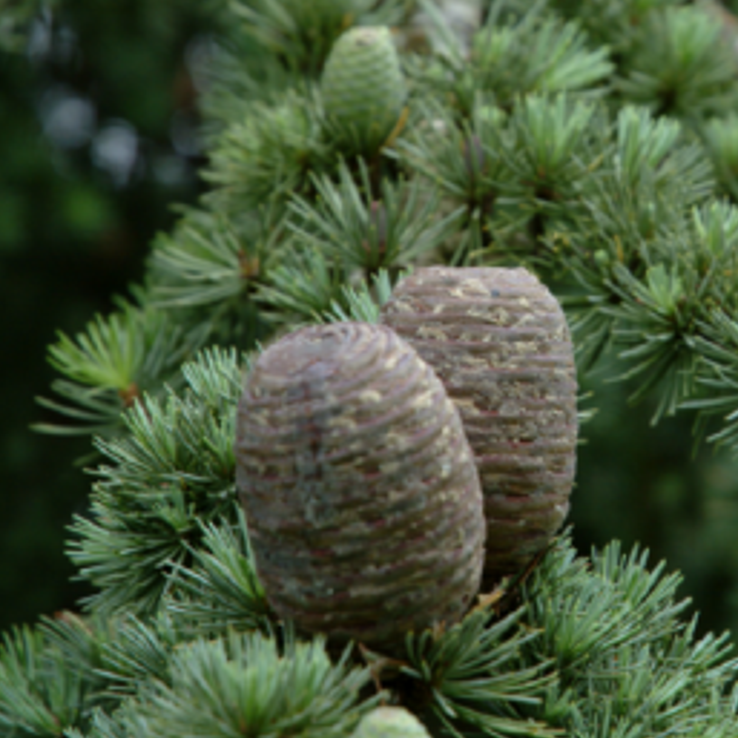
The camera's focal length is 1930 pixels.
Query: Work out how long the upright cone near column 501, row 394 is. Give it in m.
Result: 0.080 metres
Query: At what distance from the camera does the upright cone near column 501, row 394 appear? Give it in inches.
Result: 21.0 inches
